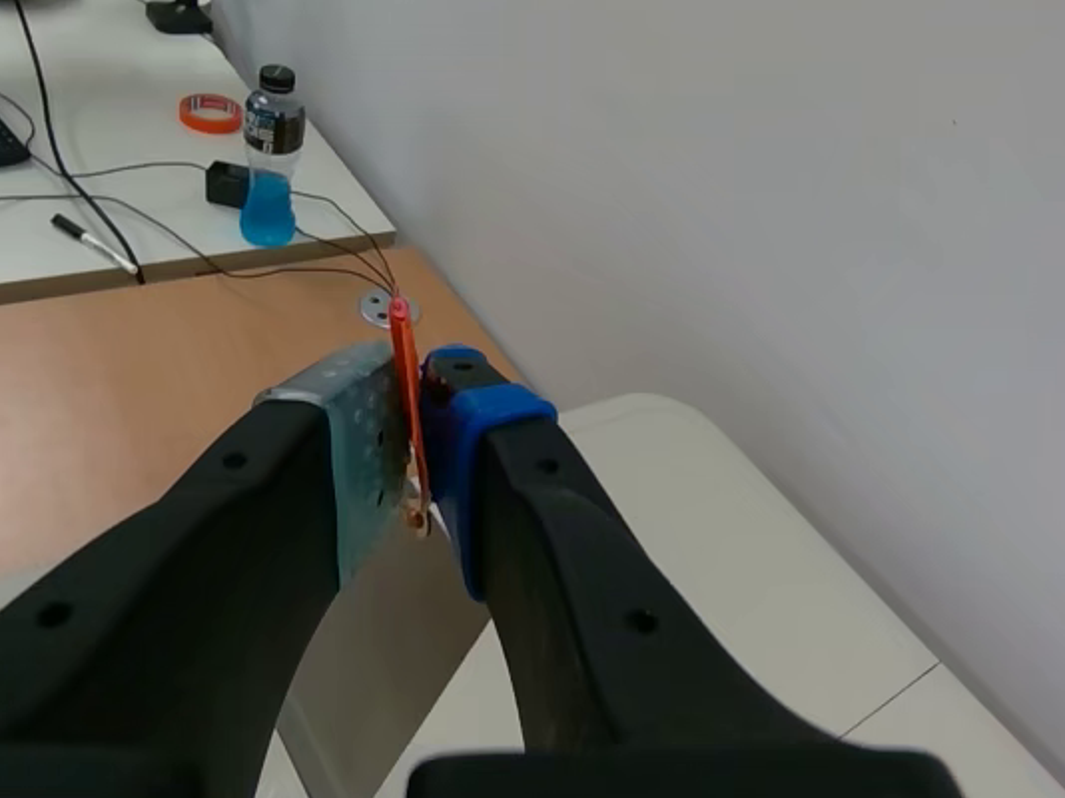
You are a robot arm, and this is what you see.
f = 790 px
The small blue bottle at (272, 112) — depth?
It's 884 millimeters away.
How wide does the blue liquid at (268, 222) measure?
Just about 62 millimeters.
What's the span of the blue liquid at (268, 222) along its longest direction?
That's around 93 millimeters.
How far off is the blue liquid at (268, 222) from whoever took this picture?
The camera is 996 millimeters from the blue liquid at (268, 222).
